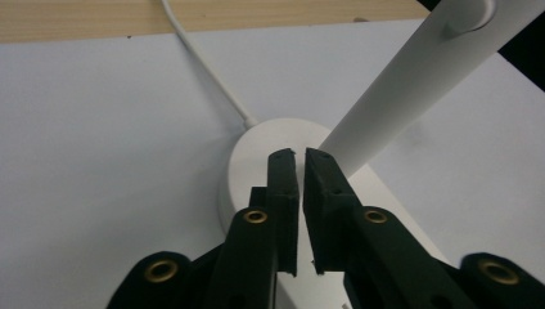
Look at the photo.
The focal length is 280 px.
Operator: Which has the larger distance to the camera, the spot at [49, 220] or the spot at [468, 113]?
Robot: the spot at [468, 113]
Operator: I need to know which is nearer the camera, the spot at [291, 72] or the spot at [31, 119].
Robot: the spot at [31, 119]
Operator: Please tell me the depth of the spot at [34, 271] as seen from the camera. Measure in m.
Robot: roughly 0.124 metres
